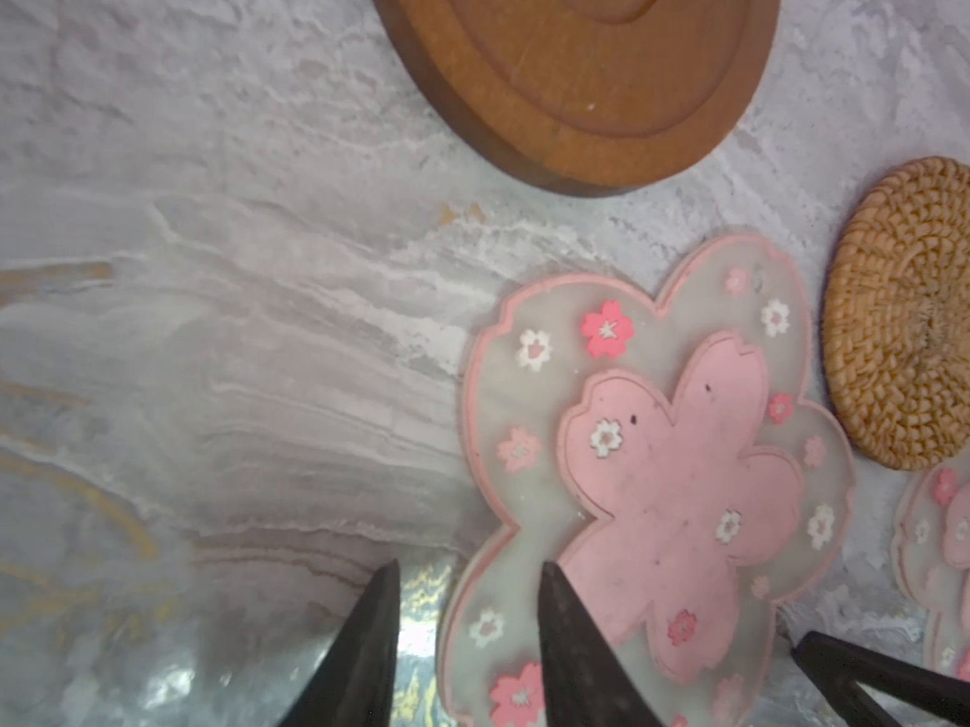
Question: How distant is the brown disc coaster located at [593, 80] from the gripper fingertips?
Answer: 11.1cm

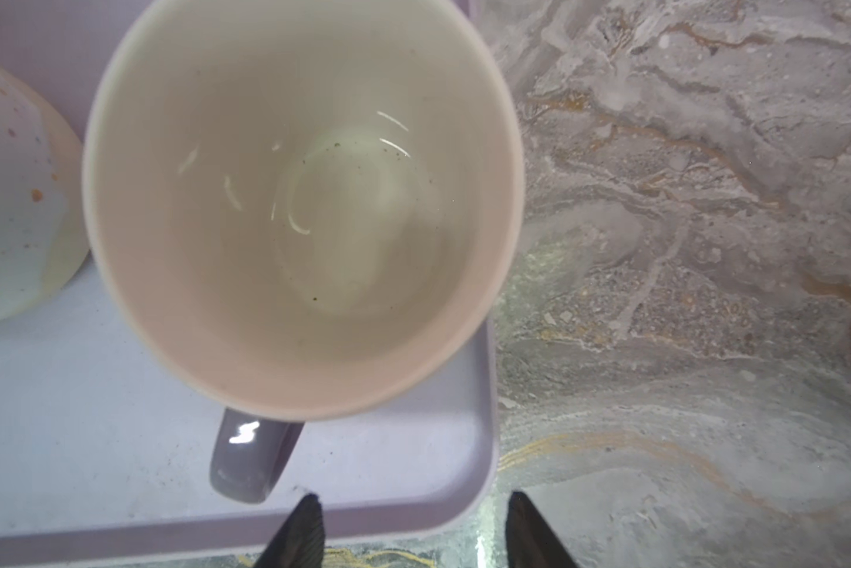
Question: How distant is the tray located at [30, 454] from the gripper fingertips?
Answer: 17.4cm

